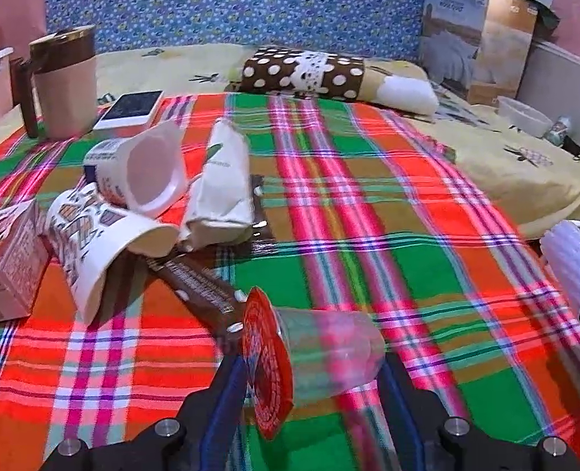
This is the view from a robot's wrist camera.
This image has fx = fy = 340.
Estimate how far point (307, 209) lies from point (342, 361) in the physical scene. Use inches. ~6.9 inches.
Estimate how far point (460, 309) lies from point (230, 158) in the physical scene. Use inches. ~6.9 inches.
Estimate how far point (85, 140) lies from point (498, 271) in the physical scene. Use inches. ~17.0 inches.
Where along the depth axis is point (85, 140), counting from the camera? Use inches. ~13.2 inches.
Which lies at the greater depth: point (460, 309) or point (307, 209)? Point (307, 209).
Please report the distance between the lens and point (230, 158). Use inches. ~8.5 inches.
